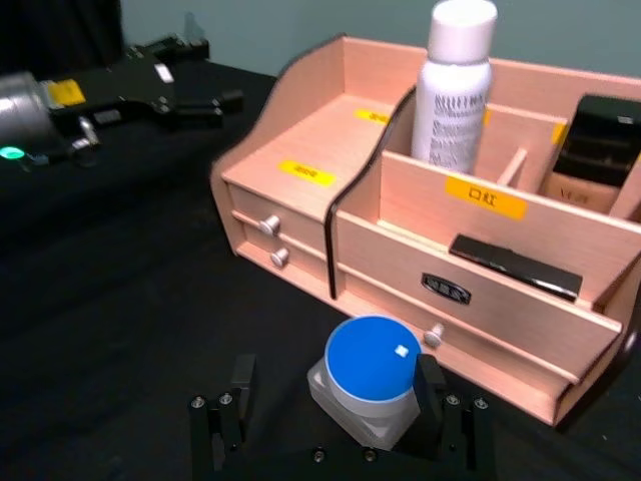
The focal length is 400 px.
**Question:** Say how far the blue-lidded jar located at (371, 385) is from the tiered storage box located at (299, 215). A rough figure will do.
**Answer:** 13 centimetres.

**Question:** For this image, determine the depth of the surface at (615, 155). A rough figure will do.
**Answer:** 21 centimetres.

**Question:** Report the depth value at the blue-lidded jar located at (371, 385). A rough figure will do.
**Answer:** 20 centimetres.

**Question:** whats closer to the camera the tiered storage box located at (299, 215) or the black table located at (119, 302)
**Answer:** The tiered storage box.

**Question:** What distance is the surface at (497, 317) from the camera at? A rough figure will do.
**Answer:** 22 centimetres.

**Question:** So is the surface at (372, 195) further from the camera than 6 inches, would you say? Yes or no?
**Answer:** Yes.

